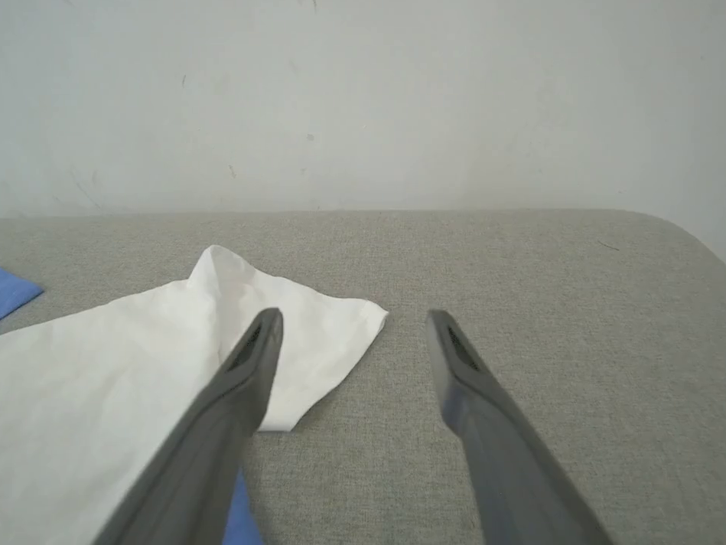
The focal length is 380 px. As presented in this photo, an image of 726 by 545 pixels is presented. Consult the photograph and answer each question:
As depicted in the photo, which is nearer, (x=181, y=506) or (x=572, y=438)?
(x=181, y=506)

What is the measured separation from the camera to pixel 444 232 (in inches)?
15.60

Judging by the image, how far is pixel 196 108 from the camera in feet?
1.624

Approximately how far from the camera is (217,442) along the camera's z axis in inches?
2.79

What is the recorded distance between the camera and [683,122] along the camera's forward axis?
46.7 cm

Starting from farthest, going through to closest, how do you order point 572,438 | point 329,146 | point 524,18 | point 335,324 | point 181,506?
point 329,146, point 524,18, point 335,324, point 572,438, point 181,506

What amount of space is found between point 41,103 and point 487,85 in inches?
23.70

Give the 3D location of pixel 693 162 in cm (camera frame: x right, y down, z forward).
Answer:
(44.3, -14.7, 50.1)

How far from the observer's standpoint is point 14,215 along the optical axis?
64.1cm

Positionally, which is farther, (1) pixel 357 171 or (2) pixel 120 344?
(1) pixel 357 171

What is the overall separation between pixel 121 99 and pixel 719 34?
726 mm

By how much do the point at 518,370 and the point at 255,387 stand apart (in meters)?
0.214

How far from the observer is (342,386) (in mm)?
244

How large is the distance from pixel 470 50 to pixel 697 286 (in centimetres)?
33.3

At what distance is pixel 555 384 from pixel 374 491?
5.27 inches

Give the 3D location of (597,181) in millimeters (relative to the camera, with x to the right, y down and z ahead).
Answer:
(326, -126, 529)

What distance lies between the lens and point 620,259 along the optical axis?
1.160ft

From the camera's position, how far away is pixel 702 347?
0.888 feet

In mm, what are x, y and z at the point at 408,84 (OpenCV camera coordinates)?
(54, -229, 461)

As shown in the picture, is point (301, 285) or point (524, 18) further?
point (524, 18)

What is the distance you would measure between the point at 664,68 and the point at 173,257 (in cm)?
58.2

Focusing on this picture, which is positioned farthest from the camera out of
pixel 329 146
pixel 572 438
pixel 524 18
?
pixel 329 146

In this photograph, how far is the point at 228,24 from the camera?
426 mm
